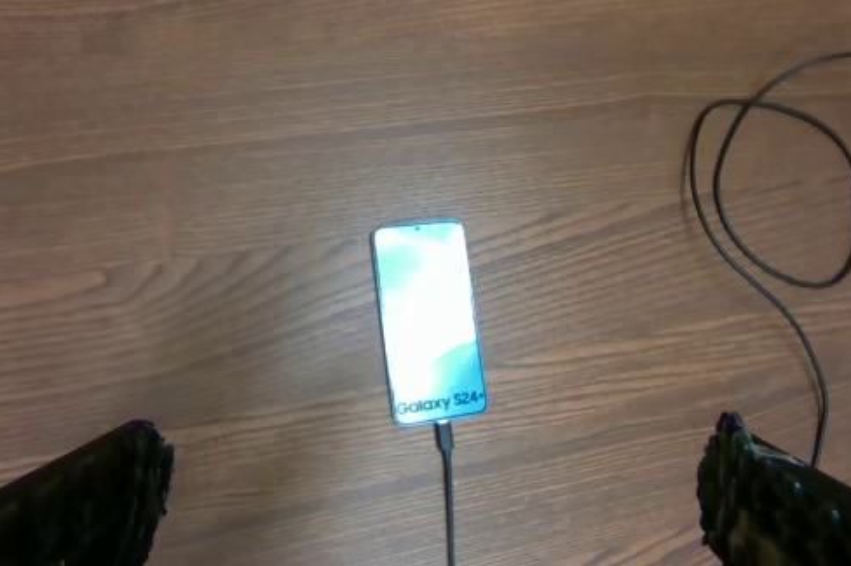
- the phone at pixel x=419, y=251 lateral position vs fingertips: Left by 1.9 cm.
- remaining gripper advance to the phone at pixel x=419, y=251: 34.5 cm.
